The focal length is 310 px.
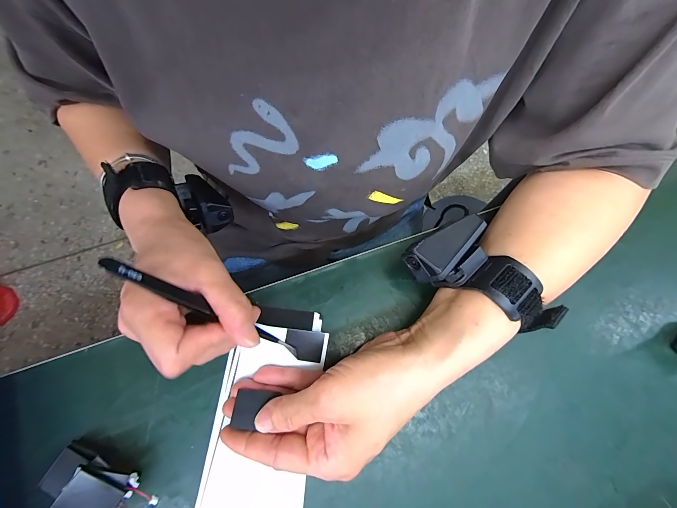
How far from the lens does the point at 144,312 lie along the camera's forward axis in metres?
0.18

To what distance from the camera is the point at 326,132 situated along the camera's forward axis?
0.738 ft

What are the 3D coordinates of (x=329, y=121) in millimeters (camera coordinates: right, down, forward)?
(-6, -94, 218)

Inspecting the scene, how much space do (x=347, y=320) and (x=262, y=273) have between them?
0.641ft

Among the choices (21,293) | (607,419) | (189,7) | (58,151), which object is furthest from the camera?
(58,151)

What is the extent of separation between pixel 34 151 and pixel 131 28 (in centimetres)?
140.0

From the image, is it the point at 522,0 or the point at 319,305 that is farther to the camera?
the point at 319,305

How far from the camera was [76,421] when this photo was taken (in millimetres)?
228

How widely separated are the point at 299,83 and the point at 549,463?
12.95 inches

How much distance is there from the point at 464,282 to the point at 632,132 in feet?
0.50

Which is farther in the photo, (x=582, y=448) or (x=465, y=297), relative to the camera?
(x=582, y=448)

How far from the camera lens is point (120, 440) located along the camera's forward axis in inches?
8.81

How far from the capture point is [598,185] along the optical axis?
231mm

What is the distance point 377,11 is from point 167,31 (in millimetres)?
121

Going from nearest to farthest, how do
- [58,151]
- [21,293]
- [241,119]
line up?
[241,119]
[21,293]
[58,151]

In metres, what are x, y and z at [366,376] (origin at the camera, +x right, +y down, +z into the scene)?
(0.016, 0.071, 0.178)

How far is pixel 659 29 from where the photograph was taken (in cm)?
17.3

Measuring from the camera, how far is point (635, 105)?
0.20 m

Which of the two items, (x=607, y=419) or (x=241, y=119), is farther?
(x=607, y=419)

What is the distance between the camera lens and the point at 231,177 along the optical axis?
10.32 inches

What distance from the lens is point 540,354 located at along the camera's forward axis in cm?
25.7

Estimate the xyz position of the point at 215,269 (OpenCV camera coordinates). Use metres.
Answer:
(-0.084, 0.011, 0.208)

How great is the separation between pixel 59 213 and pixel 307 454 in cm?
129.4
